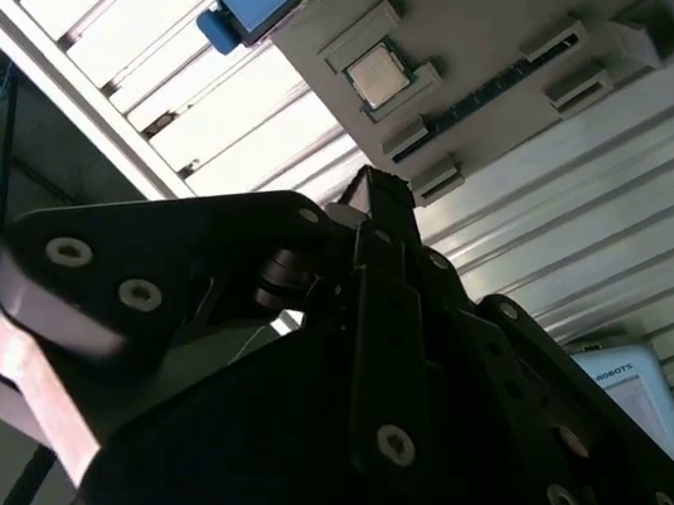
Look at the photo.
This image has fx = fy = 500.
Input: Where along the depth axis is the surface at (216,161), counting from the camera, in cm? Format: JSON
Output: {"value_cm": 38.7}
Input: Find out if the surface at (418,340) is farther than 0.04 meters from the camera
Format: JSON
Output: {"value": true}
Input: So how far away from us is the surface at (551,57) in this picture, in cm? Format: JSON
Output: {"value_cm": 30.0}
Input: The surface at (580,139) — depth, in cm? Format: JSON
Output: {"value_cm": 35.8}
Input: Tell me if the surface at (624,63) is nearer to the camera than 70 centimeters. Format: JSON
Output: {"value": true}
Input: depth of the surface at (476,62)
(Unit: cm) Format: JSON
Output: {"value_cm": 32.5}
